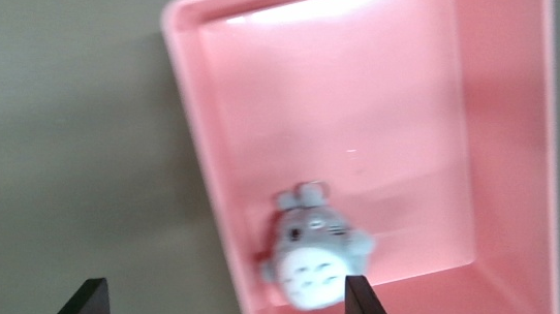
Horizontally, the pink bin @ [387, 74] is offset from the gripper to the right.
Aiming the end effector at the pink bin @ [387, 74] requires, in the camera image, a move up.
The distance separating the small grey plush toy @ [318, 250] from the fingertips is 0.182 meters.
Measured along the approach axis, the fingertips are short of the pink bin @ [387, 74] by 0.206 meters.
